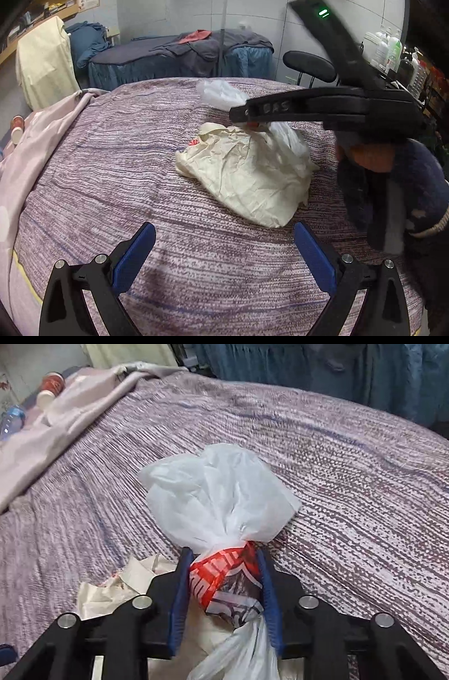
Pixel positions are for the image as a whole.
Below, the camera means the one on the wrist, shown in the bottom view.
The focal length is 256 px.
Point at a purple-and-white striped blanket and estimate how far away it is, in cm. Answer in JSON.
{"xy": [370, 490], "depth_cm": 13.1}
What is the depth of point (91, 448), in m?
0.328
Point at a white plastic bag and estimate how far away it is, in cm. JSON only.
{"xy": [221, 494], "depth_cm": 12.3}
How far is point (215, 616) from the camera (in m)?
0.096
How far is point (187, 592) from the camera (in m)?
0.096
